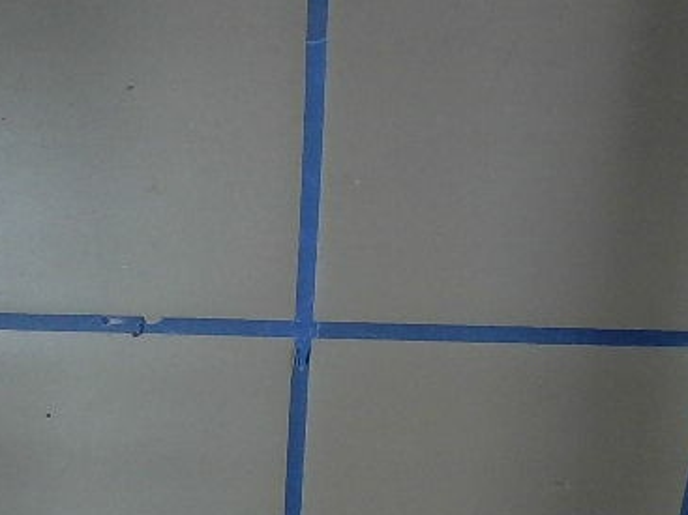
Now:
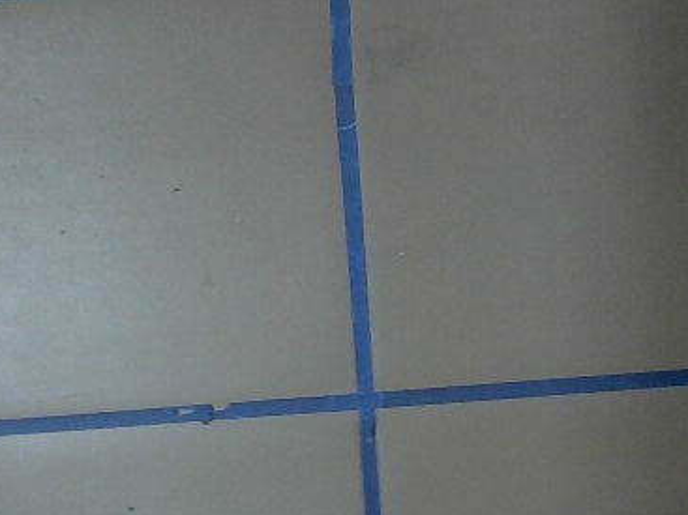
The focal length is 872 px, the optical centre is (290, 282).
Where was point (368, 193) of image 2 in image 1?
[329, 115]
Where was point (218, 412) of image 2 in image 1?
[149, 326]
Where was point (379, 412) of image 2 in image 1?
[315, 342]
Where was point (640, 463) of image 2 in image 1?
[567, 418]
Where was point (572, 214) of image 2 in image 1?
[534, 160]
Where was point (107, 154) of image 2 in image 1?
[58, 40]
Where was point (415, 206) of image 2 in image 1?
[376, 134]
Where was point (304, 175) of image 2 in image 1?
[265, 87]
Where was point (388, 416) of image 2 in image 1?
[324, 347]
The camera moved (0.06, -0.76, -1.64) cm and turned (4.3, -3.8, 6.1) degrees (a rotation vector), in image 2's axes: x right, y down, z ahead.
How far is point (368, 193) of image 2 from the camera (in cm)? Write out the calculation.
Same point in image 1: (329, 115)
Lens distortion: small
With the camera's turn undone = (329, 115) rotated by (-4.3, 3.8, -6.1) degrees = (372, 175)
Parallax in y = 175 - 193 = -18 px
Pixels from centre = 175 - 282 = -107 px
Depth = (focal length × move down - pixels from centre × move ahead) / parallax = (872 × (-0.76) - (-107) × (-1.64)) / (-18) = (-662.72 - 175.48) / (-18) = -838.2 / (-18) = 46.6 cm
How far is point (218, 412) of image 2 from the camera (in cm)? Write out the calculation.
Same point in image 1: (149, 326)
Lens distortion: small
With the camera's turn undone = (149, 326) rotated by (-4.3, 3.8, -6.1) degrees = (216, 403)
Parallax in y = 403 - 412 = -9 px, too small to triangulate
Depth ≈ 50.1 cm
